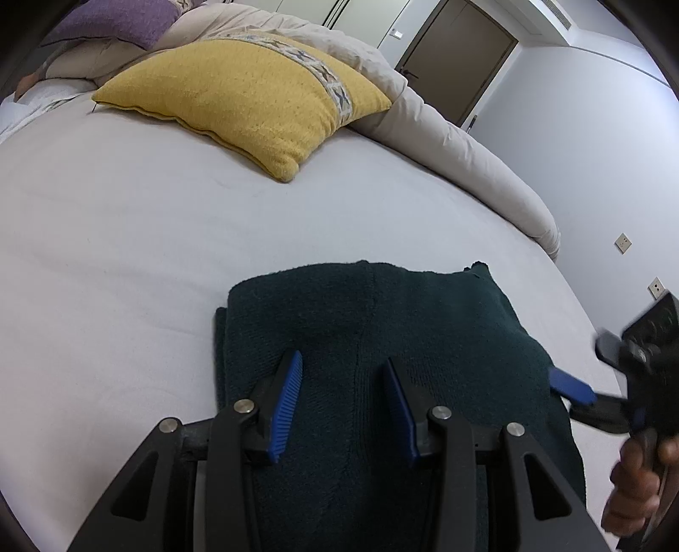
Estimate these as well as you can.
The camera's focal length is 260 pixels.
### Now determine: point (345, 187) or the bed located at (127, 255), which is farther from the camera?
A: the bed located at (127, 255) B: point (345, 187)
B

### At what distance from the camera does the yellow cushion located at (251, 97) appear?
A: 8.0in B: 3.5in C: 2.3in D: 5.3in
A

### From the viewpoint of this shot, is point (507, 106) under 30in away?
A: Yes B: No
B

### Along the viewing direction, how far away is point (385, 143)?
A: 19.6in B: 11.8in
A

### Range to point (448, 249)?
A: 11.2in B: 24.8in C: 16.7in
A

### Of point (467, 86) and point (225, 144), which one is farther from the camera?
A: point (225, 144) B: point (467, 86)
B

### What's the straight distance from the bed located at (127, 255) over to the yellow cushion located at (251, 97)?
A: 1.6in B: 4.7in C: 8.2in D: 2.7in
C

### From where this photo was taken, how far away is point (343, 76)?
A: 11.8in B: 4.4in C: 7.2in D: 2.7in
A

